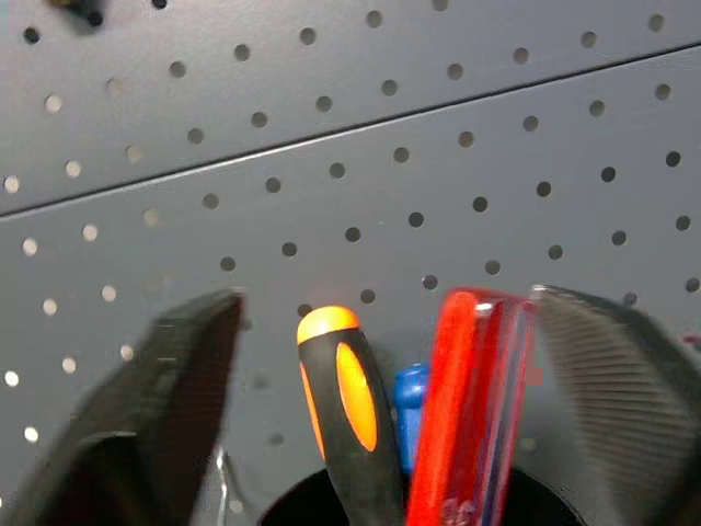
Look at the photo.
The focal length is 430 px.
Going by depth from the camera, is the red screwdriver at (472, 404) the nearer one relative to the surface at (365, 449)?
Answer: yep
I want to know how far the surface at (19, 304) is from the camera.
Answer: It's 0.215 m away.
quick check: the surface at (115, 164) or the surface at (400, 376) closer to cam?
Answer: Going with the surface at (400, 376).
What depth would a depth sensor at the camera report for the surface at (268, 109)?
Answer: Close to 0.201 m.
